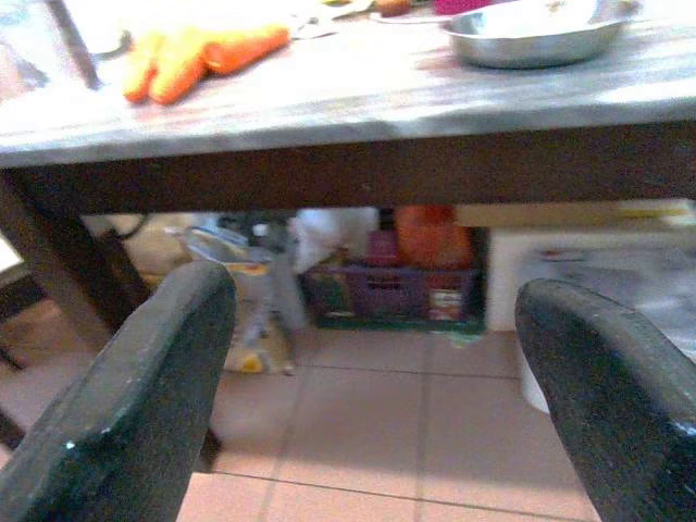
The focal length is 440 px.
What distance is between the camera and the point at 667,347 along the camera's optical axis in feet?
0.219

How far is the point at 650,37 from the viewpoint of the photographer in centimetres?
37.4

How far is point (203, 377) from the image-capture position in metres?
0.081

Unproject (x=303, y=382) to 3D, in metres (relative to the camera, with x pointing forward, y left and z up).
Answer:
(1.035, 0.117, -0.290)

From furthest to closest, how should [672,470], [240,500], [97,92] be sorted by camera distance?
[240,500] → [97,92] → [672,470]

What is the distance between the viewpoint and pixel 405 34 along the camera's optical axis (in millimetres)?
538

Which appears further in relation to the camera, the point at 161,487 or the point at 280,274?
the point at 280,274

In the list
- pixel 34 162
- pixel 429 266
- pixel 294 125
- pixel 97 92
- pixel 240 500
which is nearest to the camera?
pixel 294 125

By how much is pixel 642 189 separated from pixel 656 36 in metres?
0.154

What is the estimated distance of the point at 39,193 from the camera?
0.467 meters

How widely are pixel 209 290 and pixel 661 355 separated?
7.6 cm

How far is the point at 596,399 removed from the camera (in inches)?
2.84

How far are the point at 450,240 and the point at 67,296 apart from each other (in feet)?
2.288

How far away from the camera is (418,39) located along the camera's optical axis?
0.504 metres

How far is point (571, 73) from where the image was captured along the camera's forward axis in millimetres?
329

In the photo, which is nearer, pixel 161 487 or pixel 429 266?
pixel 161 487

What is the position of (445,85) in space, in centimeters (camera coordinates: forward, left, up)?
(35.2, -7.4, 14.0)

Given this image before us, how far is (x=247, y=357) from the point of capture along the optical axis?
102.9 cm

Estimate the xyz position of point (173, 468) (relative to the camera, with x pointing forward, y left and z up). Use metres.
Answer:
(0.070, 0.029, -0.033)

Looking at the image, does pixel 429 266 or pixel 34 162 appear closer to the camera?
pixel 34 162

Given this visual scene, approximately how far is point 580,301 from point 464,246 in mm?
890

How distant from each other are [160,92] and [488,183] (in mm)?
317

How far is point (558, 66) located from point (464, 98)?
0.088 meters
